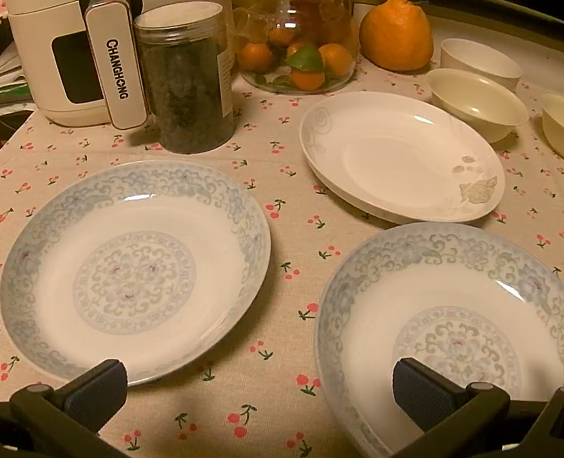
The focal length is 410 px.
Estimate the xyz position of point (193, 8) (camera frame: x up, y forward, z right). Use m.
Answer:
(0.184, 0.297, -0.069)

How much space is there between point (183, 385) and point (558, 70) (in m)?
0.69

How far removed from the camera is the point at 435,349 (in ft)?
0.70

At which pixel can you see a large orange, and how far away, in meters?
(396, 36), 0.444 meters

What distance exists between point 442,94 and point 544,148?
5.33 inches

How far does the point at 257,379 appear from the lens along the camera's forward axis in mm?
207

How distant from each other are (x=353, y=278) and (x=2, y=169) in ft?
1.15

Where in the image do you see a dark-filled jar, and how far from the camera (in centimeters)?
(189, 74), 29.8 centimeters

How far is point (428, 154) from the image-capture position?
35.1 cm

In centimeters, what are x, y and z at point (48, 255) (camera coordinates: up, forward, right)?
(-1.6, 25.2, -16.2)

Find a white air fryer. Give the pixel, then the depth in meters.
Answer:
(103, 3), 0.253 meters

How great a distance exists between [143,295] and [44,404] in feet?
0.54

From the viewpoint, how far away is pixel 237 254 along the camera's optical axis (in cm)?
25.7

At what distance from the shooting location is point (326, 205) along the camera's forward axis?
30.3 cm

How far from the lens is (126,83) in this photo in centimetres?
30.4

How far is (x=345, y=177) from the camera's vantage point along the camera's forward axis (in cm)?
31.6

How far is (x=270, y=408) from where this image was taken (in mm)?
196

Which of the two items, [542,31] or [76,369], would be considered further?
[542,31]

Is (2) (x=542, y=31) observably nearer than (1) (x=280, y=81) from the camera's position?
No

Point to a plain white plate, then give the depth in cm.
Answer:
(401, 157), 34.6 cm

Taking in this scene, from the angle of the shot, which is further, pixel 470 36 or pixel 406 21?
pixel 470 36
